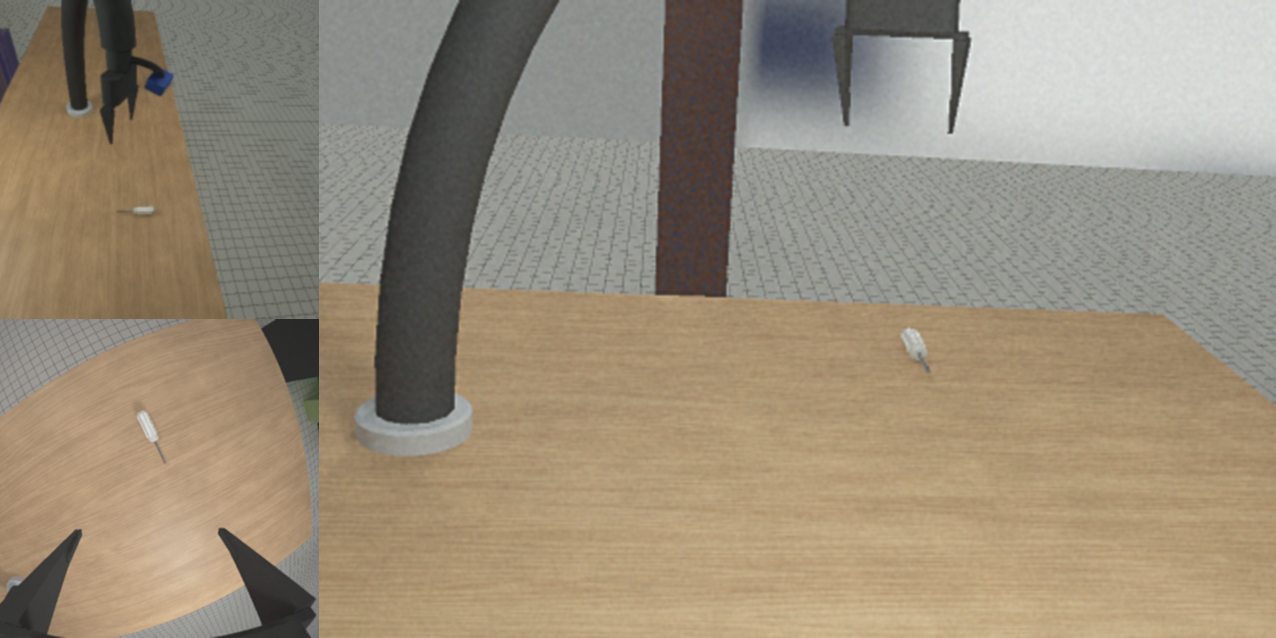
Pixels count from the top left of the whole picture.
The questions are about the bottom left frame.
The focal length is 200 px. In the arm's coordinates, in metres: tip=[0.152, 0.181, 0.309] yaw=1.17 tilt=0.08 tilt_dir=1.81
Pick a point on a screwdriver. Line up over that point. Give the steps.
Screwdriver: pixel (149, 430)
Where the gripper would land: (134, 466)
Error right in the image ≈ 0.024 m
Error up in the image ≈ 0.067 m
Image right, in the arm's axes = (cos(yaw), sin(yaw)) = (cos(1.17), sin(1.17)) = (0.390, 0.921)
Image up, in the arm's axes = (-sin(yaw), cos(yaw)) = (-0.921, 0.390)
Move = error right × image right + error up × image up = 0.024 × (0.390, 0.921) + 0.067 × (-0.921, 0.390) = (-0.052, 0.048) m
Target = tip + move = (0.152, 0.181) + (-0.052, 0.048) = (0.100, 0.229) m
Distance to move = √((-0.052)² + 0.048²) = 0.071 m
Lined up before moving (within 0.02 m)? 0.071 ≥ 0.02, so no
